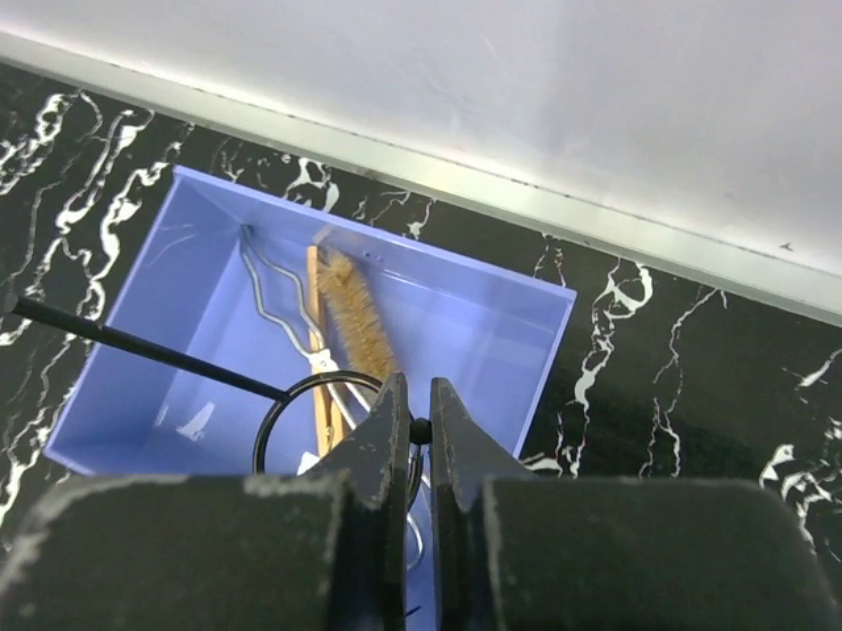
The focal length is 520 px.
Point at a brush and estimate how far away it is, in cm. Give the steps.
Location: (344, 285)
Opposite edges: (334, 324), (375, 306)
Size in pixels = sqrt((375 - 334)^2 + (324 - 306)^2) = 45 px
Real size: about 2.7 cm
Depth = focal length * real size / size in pixels = 520 * 2.7 / 45 = 31.2 cm
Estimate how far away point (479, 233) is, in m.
0.323
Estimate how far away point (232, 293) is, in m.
0.338
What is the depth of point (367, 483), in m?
0.075
